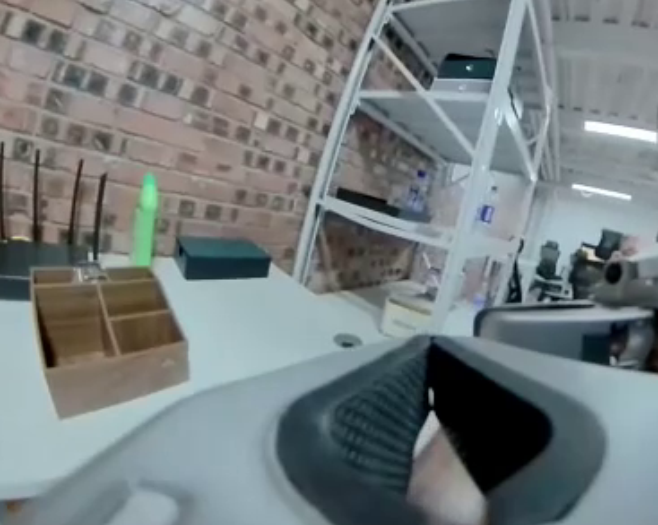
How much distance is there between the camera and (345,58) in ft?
2.781

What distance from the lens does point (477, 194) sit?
1.854 feet

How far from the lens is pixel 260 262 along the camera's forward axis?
2.679 ft

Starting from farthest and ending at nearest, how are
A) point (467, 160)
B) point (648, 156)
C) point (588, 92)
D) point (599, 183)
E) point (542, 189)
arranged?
point (542, 189)
point (599, 183)
point (648, 156)
point (588, 92)
point (467, 160)

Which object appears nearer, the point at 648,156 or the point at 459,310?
the point at 459,310

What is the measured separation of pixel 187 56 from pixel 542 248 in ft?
18.880

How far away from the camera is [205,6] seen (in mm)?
532

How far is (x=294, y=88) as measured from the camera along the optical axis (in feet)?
2.631

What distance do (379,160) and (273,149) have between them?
21.33 inches

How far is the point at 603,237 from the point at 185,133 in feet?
5.467

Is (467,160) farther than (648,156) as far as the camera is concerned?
No

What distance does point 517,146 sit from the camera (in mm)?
720

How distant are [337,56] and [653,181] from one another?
5070 mm

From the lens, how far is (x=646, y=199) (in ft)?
8.334

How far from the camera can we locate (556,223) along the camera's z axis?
3939 millimetres

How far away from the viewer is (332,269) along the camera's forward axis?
1.241m

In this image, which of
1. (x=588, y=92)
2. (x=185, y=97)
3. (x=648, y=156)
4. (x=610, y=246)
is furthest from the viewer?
(x=648, y=156)

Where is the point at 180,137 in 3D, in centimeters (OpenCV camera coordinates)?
(-41.6, -30.9, 67.6)

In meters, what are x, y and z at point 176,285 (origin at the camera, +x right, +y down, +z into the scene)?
(-0.363, 0.064, 0.657)

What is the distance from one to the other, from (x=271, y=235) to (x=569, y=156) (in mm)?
4823

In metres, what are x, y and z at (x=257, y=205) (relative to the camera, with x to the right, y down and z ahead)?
(-0.241, -0.182, 0.908)

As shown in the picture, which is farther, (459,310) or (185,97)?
(459,310)

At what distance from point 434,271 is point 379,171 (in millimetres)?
763
